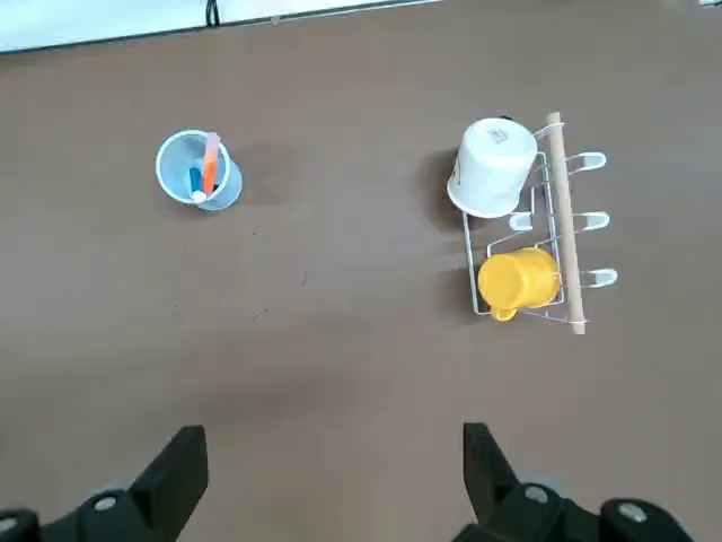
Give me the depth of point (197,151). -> 57.9 cm
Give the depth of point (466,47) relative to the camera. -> 64.1 cm
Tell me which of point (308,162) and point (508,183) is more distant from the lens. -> point (308,162)
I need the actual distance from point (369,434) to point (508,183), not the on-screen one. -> 40.6 cm
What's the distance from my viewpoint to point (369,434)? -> 65.1 cm
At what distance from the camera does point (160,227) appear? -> 62.7 cm
